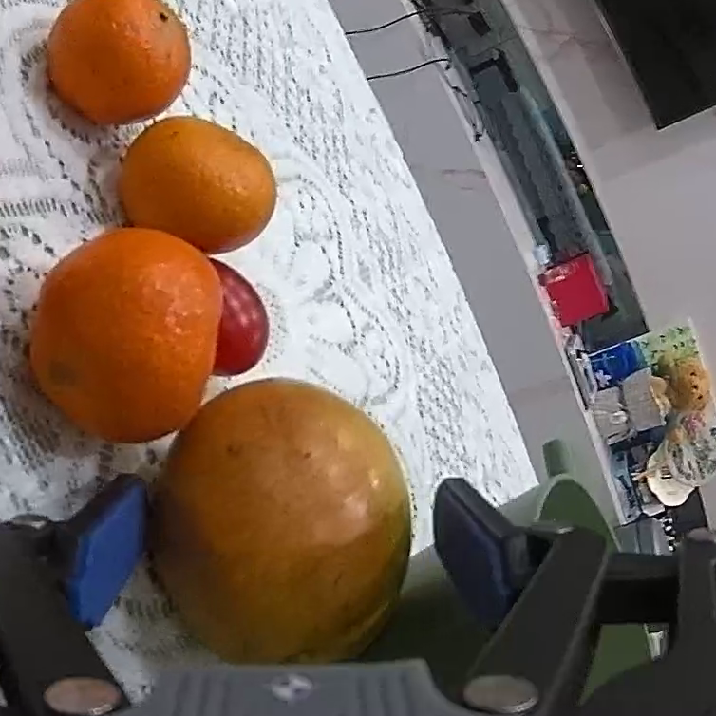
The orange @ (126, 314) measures 1.5 in across.
